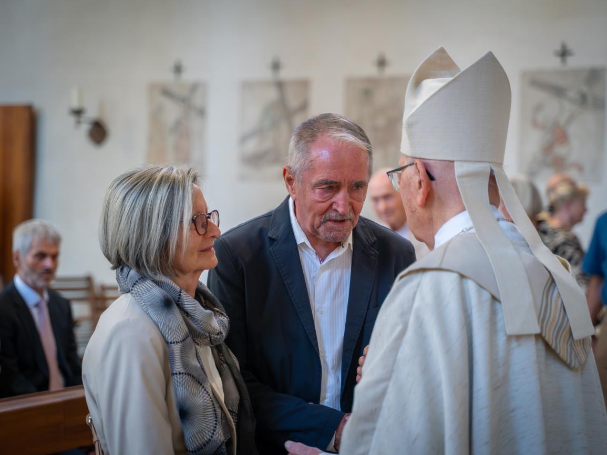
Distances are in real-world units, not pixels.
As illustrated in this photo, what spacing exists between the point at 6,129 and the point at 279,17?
379cm

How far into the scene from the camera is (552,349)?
1486 millimetres

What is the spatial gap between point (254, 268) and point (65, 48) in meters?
7.06

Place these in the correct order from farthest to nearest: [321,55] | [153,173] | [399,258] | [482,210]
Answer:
[321,55]
[399,258]
[153,173]
[482,210]

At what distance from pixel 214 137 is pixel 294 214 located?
550 centimetres

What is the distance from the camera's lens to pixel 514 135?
258 inches

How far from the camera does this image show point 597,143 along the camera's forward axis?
6.29m

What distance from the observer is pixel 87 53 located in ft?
26.5

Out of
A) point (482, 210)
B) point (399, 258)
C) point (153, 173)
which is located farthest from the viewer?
point (399, 258)

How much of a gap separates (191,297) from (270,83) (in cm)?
587

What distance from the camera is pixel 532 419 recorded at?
1404 millimetres

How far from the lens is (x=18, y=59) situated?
8199mm

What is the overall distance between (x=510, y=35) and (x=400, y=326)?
599 cm

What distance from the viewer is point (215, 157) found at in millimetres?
7635

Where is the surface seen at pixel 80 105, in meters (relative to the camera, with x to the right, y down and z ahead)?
(-2.84, -1.55, 7.82)

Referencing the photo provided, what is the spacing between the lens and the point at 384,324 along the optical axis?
1499 millimetres

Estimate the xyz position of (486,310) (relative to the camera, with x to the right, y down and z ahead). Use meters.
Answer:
(0.43, 0.19, 1.42)

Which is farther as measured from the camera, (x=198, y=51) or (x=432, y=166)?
(x=198, y=51)

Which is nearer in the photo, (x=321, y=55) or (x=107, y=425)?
(x=107, y=425)

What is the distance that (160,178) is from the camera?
1895 millimetres

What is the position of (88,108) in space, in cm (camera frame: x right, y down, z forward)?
(-283, -157, 809)

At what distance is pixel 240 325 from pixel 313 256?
373 mm
